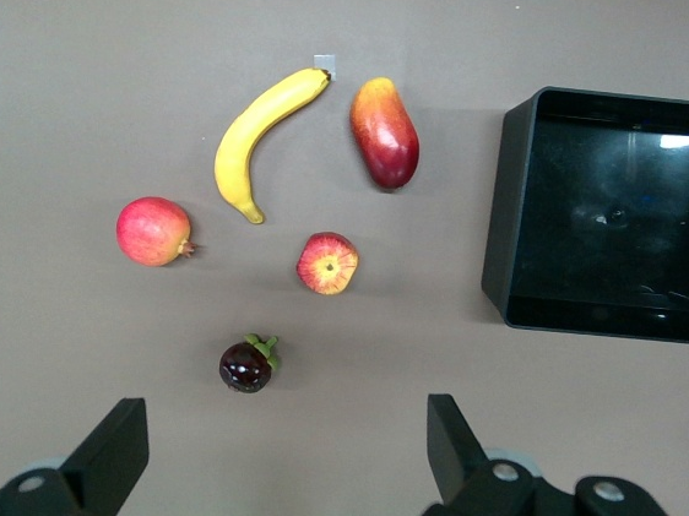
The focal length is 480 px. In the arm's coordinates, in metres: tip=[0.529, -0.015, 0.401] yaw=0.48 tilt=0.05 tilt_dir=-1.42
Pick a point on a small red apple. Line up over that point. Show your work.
Small red apple: pixel (329, 261)
Going straight down, the gripper lands at: (316, 239)
Gap right in the picture ≈ 0.014 m
Gap up in the picture ≈ -0.023 m
Picture right, in the arm's axes = (cos(yaw), sin(yaw)) = (cos(0.48), sin(0.48)) = (0.887, 0.462)
Picture up, in the arm's axes = (-sin(yaw), cos(yaw)) = (-0.462, 0.887)
Move = gap right × picture right + gap up × picture up = 0.014 × (0.887, 0.462) + (-0.023) × (-0.462, 0.887) = (0.023, -0.014) m
Target = tip + move = (0.529, -0.015) + (0.023, -0.014) = (0.552, -0.029) m
Distance to move = √(0.023² + (-0.014)²) = 0.027 m
Lined up to begin with (within 0.02 m)? 0.027 ≥ 0.02, so no
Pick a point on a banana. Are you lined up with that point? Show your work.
Banana: pixel (300, 87)
Going straight down, the gripper lands at: (316, 239)
Gap right in the picture ≈ -0.014 m
Gap up in the picture ≈ 0.164 m
Picture right, in the arm's axes = (cos(yaw), sin(yaw)) = (cos(0.48), sin(0.48)) = (0.887, 0.462)
Picture up, in the arm's axes = (-sin(yaw), cos(yaw)) = (-0.462, 0.887)
Move = gap right × picture right + gap up × picture up = -0.014 × (0.887, 0.462) + 0.164 × (-0.462, 0.887) = (-0.088, 0.139) m
Target = tip + move = (0.529, -0.015) + (-0.088, 0.139) = (0.441, 0.124) m
Distance to move = √((-0.088)² + 0.139²) = 0.165 m
Lined up (within 0.02 m)? 0.165 ≥ 0.02, so no
